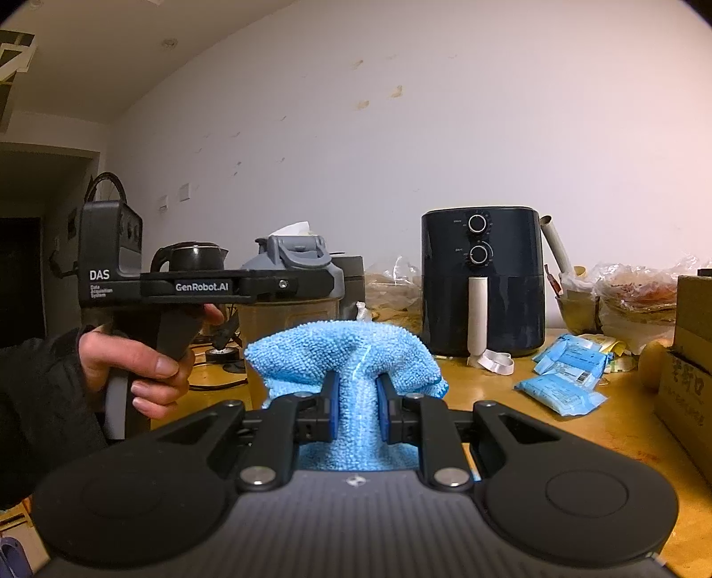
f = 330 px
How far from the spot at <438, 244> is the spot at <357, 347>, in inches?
around 21.7 in

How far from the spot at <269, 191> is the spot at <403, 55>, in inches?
around 31.7 in

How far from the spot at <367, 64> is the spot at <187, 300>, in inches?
around 52.3 in

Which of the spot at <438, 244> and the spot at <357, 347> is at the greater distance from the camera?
the spot at <438, 244>

